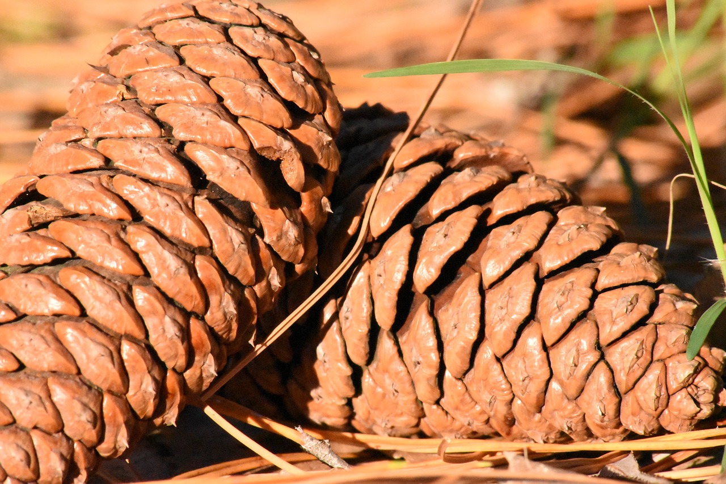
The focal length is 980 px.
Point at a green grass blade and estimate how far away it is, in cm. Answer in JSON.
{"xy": [511, 67], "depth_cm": 20.6}
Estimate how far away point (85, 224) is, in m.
0.19
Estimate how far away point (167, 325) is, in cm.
19.0
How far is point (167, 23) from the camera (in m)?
0.22
